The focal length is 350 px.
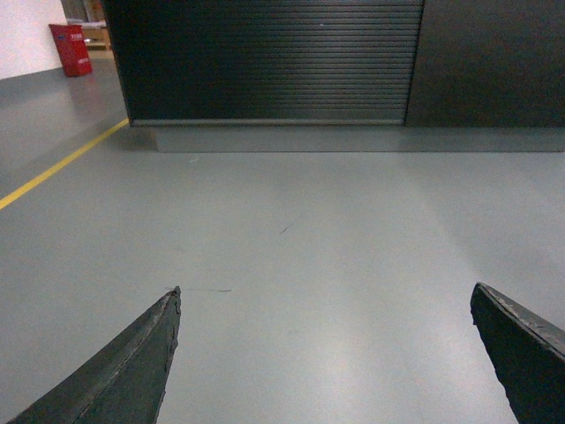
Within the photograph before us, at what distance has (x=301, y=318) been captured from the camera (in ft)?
2.820

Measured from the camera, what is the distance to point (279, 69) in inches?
62.61

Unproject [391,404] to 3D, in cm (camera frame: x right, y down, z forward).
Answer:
(19.7, 35.9, 68.0)

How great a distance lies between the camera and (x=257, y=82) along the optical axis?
1619 mm

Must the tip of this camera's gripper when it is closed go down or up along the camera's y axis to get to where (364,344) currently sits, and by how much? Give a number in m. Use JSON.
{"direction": "down", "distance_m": 0.261}

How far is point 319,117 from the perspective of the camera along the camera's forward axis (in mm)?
1690

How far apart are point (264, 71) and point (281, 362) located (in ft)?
4.231

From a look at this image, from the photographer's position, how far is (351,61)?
1569 mm

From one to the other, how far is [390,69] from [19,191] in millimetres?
1680

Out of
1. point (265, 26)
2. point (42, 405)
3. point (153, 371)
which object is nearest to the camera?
point (42, 405)

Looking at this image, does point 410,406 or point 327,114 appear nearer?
point 410,406

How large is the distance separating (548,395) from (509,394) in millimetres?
12

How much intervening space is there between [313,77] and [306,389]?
4.377 feet

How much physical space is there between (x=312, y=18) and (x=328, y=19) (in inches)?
2.66

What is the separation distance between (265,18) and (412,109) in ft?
2.552

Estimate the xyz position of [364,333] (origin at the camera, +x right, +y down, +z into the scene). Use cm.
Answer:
(17.3, 26.7, 82.0)

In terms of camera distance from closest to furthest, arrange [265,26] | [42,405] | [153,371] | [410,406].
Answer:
[42,405]
[153,371]
[410,406]
[265,26]

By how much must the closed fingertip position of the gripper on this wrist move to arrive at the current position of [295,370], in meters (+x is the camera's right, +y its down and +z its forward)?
(0.003, 0.297, 0.640)

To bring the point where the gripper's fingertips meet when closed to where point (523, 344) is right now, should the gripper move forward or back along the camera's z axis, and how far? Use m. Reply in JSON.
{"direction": "back", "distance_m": 0.022}

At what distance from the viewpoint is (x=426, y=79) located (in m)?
1.589

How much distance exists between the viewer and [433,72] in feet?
5.163

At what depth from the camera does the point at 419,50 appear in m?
1.533

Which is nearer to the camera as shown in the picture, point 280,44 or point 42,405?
point 42,405

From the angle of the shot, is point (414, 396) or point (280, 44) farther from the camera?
point (280, 44)

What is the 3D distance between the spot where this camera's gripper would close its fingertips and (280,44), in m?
1.641

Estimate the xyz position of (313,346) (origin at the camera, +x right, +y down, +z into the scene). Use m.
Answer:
(0.054, 0.287, 0.790)

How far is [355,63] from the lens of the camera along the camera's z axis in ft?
5.159
